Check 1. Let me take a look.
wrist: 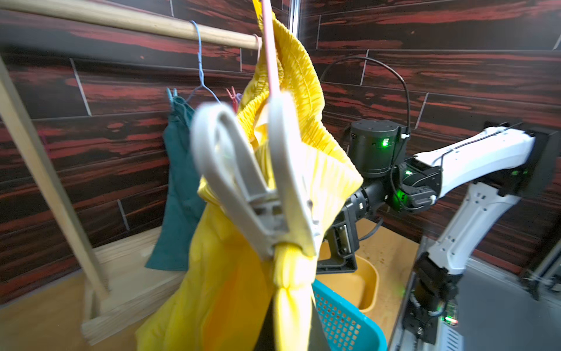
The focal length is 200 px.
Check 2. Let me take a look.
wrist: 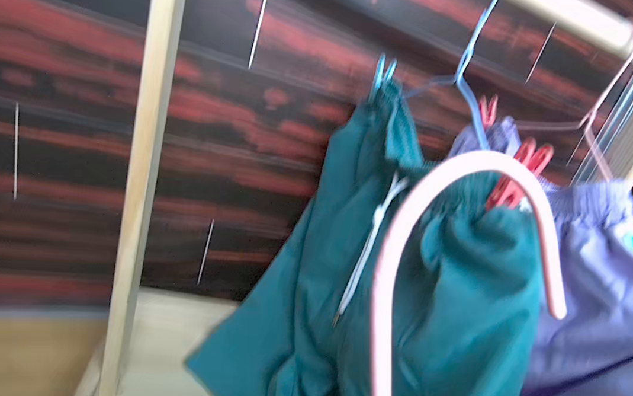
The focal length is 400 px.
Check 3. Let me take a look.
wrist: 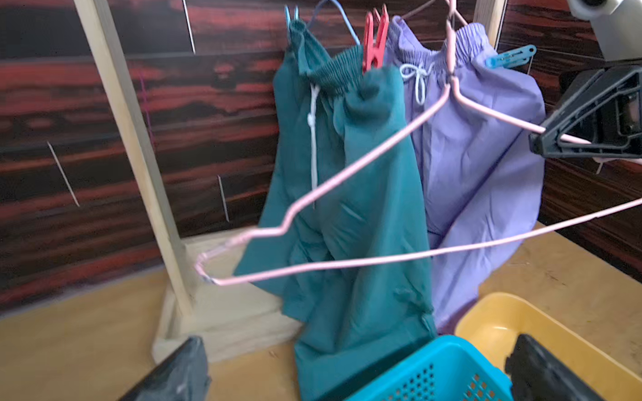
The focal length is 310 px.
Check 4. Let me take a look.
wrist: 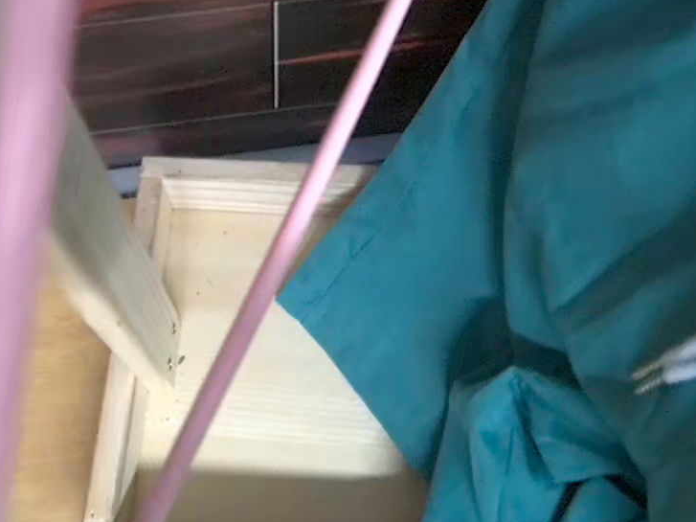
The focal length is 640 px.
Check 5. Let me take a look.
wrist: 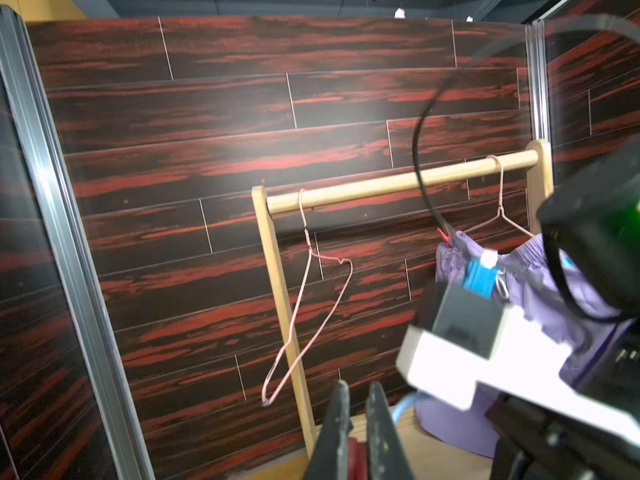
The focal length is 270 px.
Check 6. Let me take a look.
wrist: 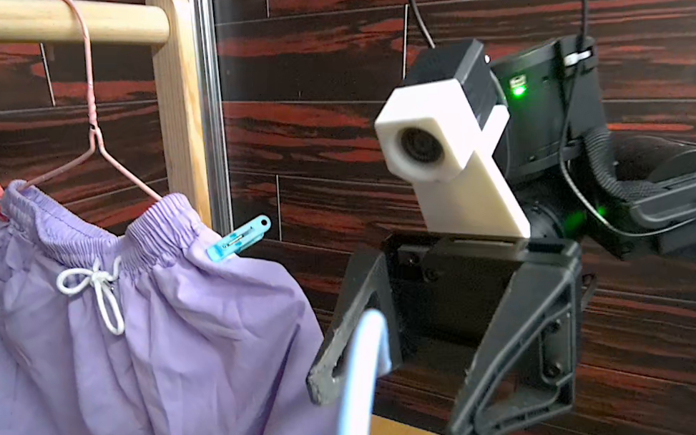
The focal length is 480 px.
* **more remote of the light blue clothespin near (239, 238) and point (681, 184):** The light blue clothespin near (239, 238).
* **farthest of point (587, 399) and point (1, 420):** Point (587, 399).
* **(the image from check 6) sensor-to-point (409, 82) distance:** 223 millimetres.
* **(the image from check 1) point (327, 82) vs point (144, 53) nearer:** Point (144, 53).
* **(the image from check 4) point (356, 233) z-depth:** 413 millimetres.
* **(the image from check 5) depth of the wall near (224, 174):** 594 millimetres.
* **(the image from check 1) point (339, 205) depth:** 92 millimetres.
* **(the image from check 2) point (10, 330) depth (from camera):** 551 millimetres.
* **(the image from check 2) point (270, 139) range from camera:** 575 millimetres.
